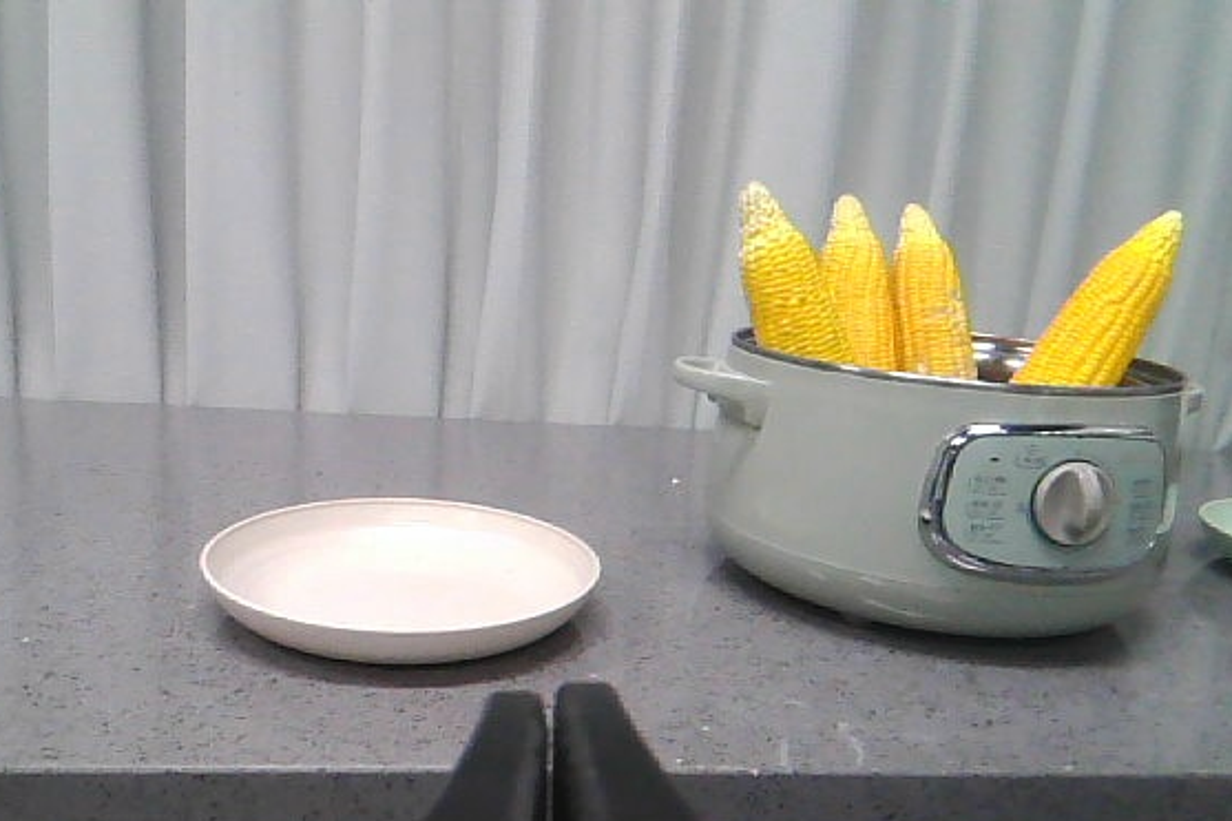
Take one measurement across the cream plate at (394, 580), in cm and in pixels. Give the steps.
Real span ≈ 18.6 cm
Endpoints: (206, 580), (596, 580)
Span in the image = 596 − 206 = 390 px
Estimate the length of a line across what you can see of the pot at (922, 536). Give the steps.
Real span ≈ 12.0 cm
Endpoints: (913, 626), (938, 380)
Span in the image = √((938 − 913)² + (626 − 380)²) = 247 px
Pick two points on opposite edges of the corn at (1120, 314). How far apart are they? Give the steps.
Real span ≈ 4.2 cm
Endpoints: (1080, 286), (1144, 332)
Span in the image = √((1144 − 1080)² + (332 − 286)²) = 79 px
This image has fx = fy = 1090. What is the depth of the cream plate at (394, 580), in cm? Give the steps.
Distance = focal length × real span / span in the image = 1090 × 18.6 / 390 = 52.0 cm
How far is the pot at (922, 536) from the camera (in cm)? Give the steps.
Distance = focal length × real span / span in the image = 1090 × 12.0 / 247 = 53.0 cm
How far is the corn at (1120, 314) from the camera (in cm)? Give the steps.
Distance = focal length × real span / span in the image = 1090 × 4.2 / 79 = 57.9 cm
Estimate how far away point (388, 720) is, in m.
0.437
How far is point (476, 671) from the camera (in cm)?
48.2
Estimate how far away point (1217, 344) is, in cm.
108.0
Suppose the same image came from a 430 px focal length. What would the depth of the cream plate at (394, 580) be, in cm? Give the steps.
Distance = focal length × real span / span in the image = 430 × 18.6 / 390 = 20.5 cm
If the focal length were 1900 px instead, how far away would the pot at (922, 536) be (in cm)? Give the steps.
Distance = focal length × real span / span in the image = 1900 × 12.0 / 247 = 92.3 cm
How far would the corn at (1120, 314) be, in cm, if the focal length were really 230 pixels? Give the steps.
Distance = focal length × real span / span in the image = 230 × 4.2 / 79 = 12.2 cm
